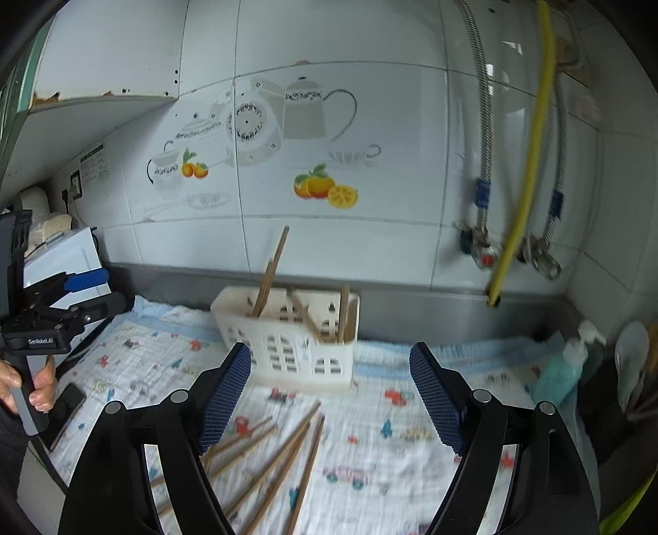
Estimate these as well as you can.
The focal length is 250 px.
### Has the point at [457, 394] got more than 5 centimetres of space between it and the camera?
yep

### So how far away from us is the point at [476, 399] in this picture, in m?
0.069 metres

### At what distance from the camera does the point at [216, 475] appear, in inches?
8.9 inches

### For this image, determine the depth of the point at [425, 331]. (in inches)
16.8 inches

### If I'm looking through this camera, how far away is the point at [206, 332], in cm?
46.9 centimetres

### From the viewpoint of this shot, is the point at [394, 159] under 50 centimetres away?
yep

